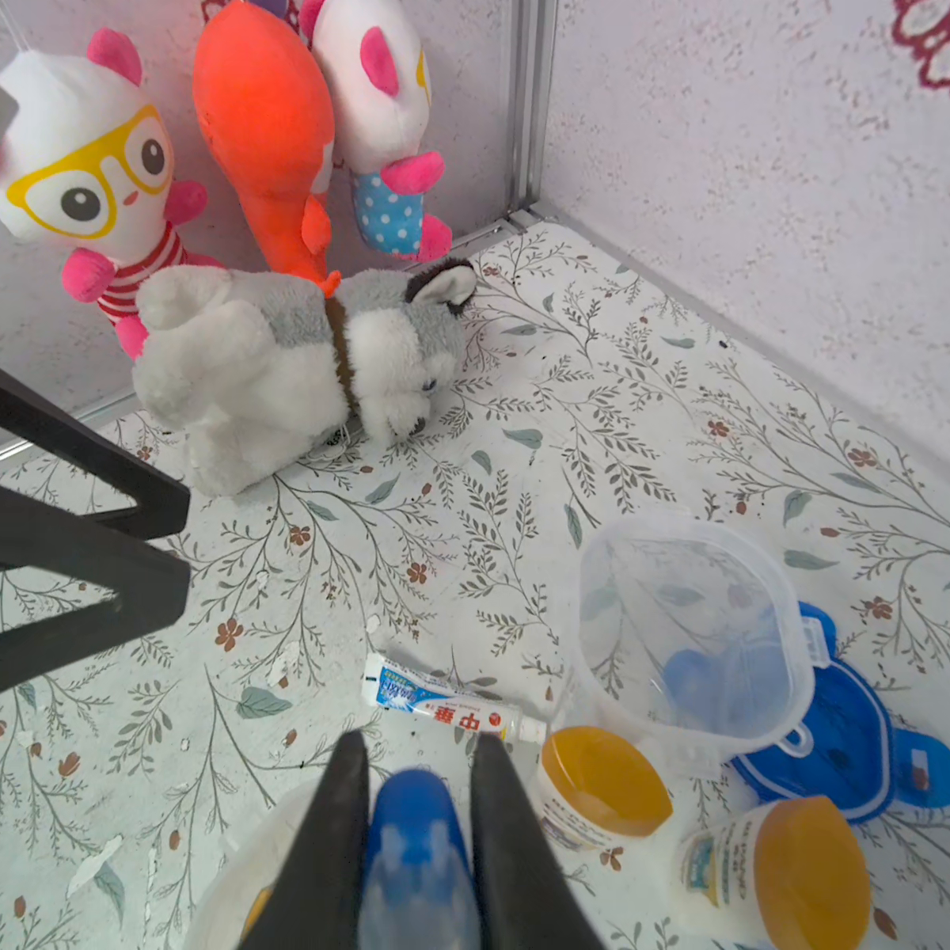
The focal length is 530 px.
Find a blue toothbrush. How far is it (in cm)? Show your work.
Location: (414, 830)
Endpoints: (366, 858), (467, 858)
Size in pixels = 467 - 366 = 101 px
Actual size: about 1.3 cm
Distance from the camera = focal length * actual size / size in pixels = 530 * 1.3 / 101 = 6.8 cm
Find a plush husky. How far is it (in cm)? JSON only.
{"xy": [293, 370], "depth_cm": 35.6}
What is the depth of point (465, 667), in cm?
31.9
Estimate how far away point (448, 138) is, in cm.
56.7
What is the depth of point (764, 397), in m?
0.414
